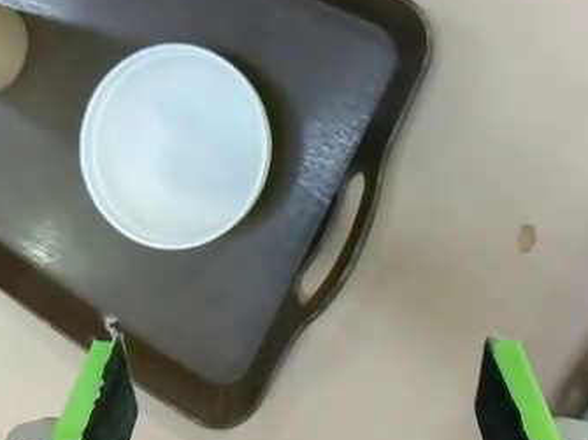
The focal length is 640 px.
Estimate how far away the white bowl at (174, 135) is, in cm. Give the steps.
Physical span: about 11.3 cm
Edges: (104, 216), (243, 77)
Span in pixels = sqrt((243 - 104)^2 + (216 - 77)^2) = 197 px
Distance from the camera = focal length * physical span / span in pixels = 640 * 11.3 / 197 = 36.7 cm
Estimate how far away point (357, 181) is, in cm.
37.3
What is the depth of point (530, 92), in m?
0.35
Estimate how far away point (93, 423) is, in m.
0.11
